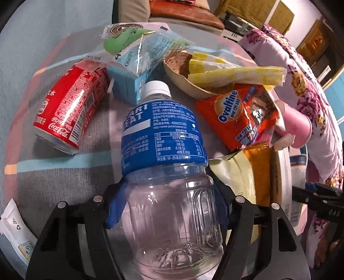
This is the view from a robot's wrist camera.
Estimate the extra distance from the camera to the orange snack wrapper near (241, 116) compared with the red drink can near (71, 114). The orange snack wrapper near (241, 116) sits 2.7 centimeters further back.
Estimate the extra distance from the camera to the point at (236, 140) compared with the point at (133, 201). The point at (236, 140) sits 4.6 centimeters further back.
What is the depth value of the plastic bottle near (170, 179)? It's 7.8 centimeters away.
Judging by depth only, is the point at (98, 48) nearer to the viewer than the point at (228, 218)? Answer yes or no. no
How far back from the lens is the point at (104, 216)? Roughly 6.2 centimeters.
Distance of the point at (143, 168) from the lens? It's about 8.0 centimeters away.
